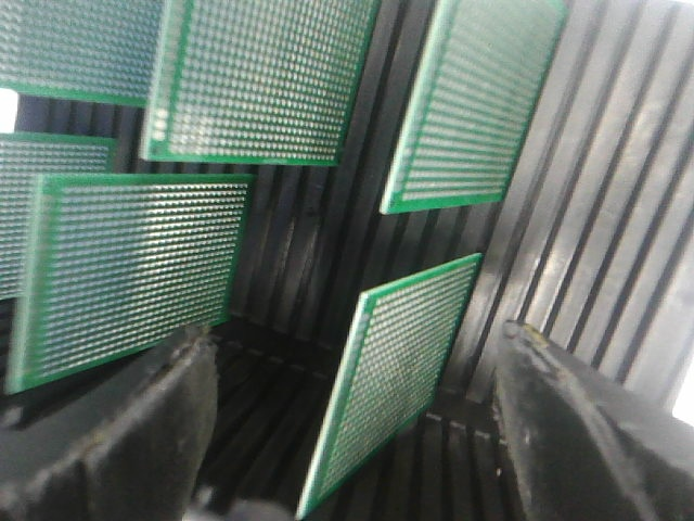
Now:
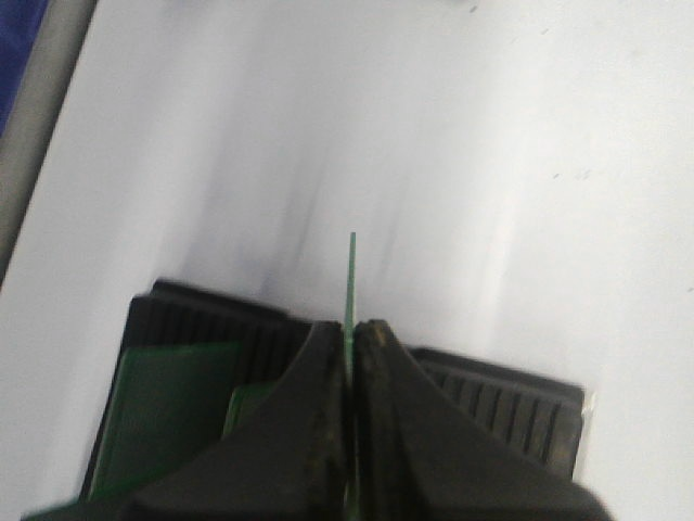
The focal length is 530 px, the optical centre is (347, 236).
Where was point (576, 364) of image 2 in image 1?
out of view
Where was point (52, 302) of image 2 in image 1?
out of view
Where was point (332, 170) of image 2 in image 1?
out of view
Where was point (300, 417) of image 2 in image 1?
on the gripper
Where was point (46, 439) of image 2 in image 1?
out of view
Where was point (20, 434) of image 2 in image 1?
out of view
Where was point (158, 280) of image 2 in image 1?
out of view
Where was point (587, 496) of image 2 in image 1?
on the gripper
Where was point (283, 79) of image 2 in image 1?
out of view
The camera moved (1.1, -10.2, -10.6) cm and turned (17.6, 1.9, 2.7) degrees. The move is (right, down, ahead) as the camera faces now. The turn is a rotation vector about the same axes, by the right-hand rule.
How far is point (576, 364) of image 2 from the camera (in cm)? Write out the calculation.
Match in image 1: out of view, so can't triangulate
Depth by eye ≈ 30.3 cm
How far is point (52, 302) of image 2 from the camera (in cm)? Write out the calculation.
Match in image 1: out of view, so can't triangulate
Depth by eye ≈ 36.3 cm
